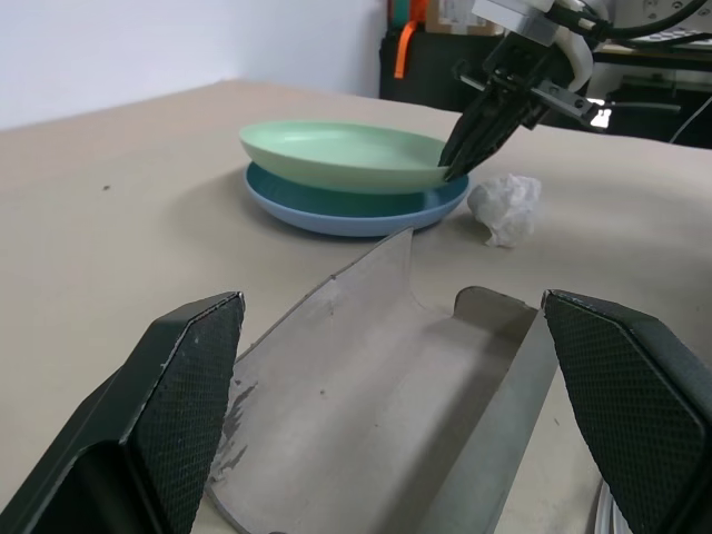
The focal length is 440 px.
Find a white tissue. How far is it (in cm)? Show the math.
Position in the image: (503, 203)
Opposite edges: (498, 245), (507, 174)
Size in the image = √((507 - 498)² + (245 - 174)²) = 72 px
Physical size ≈ 5.2 cm
Depth = focal length · physical size / size in the image = 440 · 5.2 / 72 = 31.8 cm
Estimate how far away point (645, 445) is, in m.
0.066
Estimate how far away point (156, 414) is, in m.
0.061
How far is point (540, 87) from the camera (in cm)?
28.2
